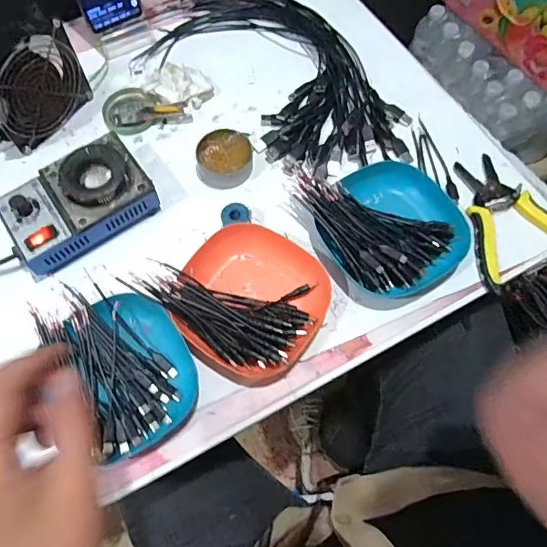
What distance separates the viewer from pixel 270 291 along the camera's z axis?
474 millimetres

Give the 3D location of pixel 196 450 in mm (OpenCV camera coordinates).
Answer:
(-72, 164, 429)

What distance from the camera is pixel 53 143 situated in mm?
543

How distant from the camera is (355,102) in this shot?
1.839ft

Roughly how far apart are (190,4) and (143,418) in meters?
0.552

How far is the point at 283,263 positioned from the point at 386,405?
0.792 ft

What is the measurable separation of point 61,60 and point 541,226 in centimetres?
56.0

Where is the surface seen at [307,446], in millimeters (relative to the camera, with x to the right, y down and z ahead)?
(56, 290, 791)

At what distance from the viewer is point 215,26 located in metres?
0.615

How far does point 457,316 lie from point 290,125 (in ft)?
0.966

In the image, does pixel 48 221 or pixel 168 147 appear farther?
pixel 168 147

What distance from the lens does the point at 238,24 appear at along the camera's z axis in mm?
617

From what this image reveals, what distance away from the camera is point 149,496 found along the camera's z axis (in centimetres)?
50.3

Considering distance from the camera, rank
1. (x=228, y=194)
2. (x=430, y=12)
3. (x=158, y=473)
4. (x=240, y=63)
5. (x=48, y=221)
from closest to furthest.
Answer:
(x=158, y=473), (x=48, y=221), (x=228, y=194), (x=240, y=63), (x=430, y=12)

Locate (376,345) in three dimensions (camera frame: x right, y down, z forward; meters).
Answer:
(0.104, 0.072, 0.478)

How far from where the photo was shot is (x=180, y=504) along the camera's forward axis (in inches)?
19.70

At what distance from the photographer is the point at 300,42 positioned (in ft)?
1.963

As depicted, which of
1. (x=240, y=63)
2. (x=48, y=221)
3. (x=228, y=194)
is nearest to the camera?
(x=48, y=221)

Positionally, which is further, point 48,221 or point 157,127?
point 157,127

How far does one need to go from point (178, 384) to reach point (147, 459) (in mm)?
70

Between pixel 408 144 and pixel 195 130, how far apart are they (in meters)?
0.254

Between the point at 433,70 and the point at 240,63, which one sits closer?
the point at 240,63

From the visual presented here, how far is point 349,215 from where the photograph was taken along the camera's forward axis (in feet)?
1.570
